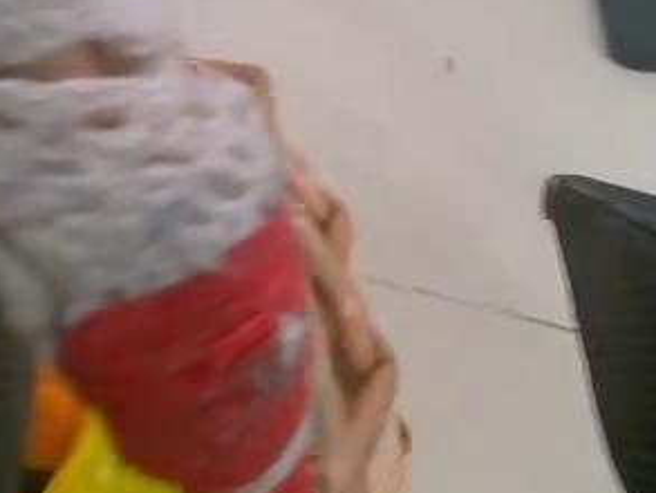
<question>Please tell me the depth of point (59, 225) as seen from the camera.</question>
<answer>6.5cm.</answer>
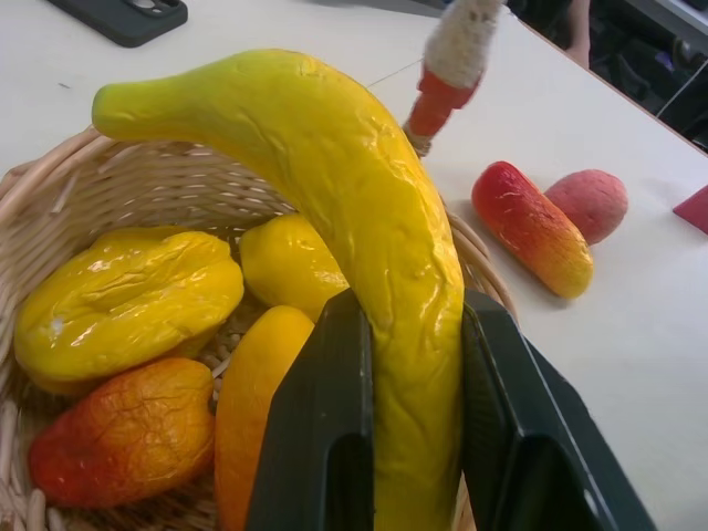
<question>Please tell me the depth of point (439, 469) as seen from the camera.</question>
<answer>7.0cm.</answer>
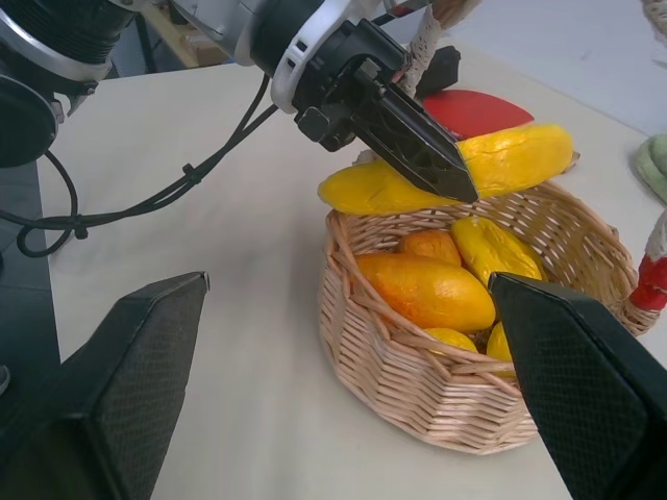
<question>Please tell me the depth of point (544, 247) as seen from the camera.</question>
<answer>33.4cm.</answer>
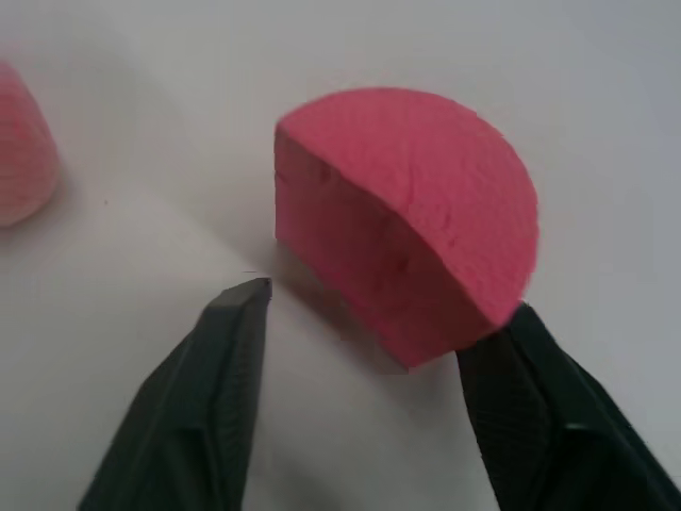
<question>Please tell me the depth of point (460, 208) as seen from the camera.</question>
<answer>6.7cm.</answer>
